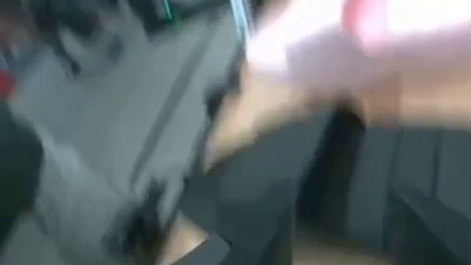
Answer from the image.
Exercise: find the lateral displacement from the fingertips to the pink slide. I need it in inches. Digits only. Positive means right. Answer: 1.9
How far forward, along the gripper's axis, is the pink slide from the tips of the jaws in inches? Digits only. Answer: 11.3
